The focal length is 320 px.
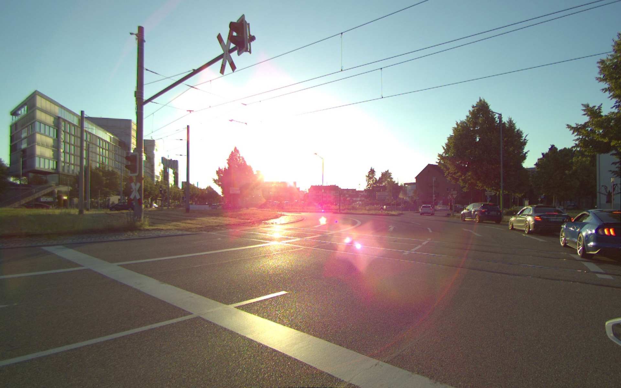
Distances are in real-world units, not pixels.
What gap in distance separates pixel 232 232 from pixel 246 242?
2.80 m

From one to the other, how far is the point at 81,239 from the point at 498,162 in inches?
1252

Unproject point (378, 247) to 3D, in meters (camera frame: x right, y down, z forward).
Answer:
(1.99, 1.49, 9.71)

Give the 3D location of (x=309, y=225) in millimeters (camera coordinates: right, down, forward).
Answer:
(-185, 1490, 16786)

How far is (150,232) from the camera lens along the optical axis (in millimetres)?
11735

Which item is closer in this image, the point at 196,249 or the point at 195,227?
the point at 196,249

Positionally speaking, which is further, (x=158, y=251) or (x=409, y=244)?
(x=409, y=244)

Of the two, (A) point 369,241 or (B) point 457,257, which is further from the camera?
(A) point 369,241

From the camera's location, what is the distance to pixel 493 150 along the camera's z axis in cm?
3179

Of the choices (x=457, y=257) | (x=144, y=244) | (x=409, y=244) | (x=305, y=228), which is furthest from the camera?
(x=305, y=228)

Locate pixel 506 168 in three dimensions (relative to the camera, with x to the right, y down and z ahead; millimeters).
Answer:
(20356, -2783, 33509)

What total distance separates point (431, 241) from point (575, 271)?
4.57 metres

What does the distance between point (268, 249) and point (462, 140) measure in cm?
3084

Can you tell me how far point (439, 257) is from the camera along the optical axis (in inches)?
323

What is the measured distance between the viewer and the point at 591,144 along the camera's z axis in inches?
717

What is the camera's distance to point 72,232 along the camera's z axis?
1136cm

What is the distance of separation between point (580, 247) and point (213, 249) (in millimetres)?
10069

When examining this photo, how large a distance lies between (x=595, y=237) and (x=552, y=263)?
5.07 feet

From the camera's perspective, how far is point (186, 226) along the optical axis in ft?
48.1

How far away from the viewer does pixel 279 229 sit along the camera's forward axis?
47.3ft

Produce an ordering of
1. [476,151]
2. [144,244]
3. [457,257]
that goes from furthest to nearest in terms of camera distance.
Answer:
[476,151], [144,244], [457,257]

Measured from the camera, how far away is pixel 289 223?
17.7 meters

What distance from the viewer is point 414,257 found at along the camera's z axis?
8.24 meters
